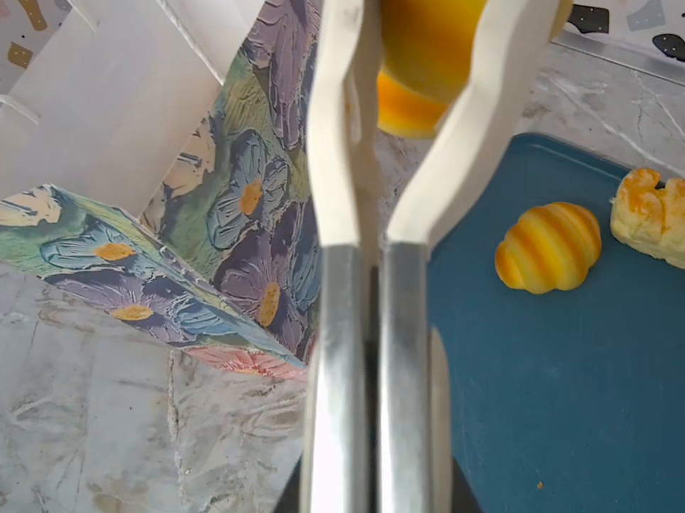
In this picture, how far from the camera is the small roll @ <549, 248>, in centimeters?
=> It's about 38.4 cm away.
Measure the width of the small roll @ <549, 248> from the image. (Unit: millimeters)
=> That'd be about 84 mm.
